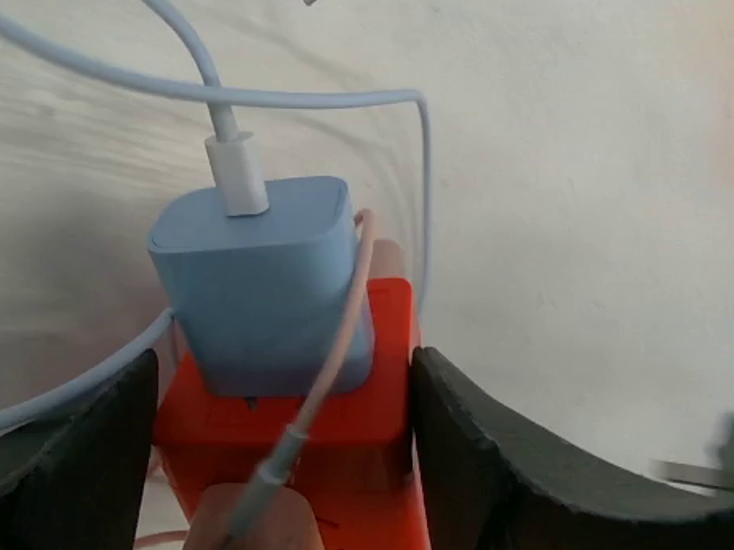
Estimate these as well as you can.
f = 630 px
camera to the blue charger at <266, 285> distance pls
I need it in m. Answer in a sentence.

Along the camera's viewing axis, the blue charger at <266, 285> is 0.120 metres out.

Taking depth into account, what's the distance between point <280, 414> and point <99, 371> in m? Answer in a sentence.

The actual distance between point <280, 414> and point <99, 371> is close to 0.040 metres.

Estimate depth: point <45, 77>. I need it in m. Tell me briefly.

The scene depth at point <45, 77> is 0.157 metres.

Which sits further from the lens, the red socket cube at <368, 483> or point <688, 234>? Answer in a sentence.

Comparing the red socket cube at <368, 483> and point <688, 234>, the more distant object is point <688, 234>.

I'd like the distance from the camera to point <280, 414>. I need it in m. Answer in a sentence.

The estimated depth of point <280, 414> from the camera is 0.138 metres.

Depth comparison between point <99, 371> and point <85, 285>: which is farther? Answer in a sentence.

Between point <99, 371> and point <85, 285>, the greater distance from the camera belongs to point <85, 285>.

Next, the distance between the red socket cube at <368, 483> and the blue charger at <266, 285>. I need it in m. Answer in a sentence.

Taking depth into account, the red socket cube at <368, 483> and the blue charger at <266, 285> are 0.051 metres apart.

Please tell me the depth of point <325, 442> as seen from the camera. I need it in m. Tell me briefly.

Looking through the camera, point <325, 442> is about 0.132 metres away.

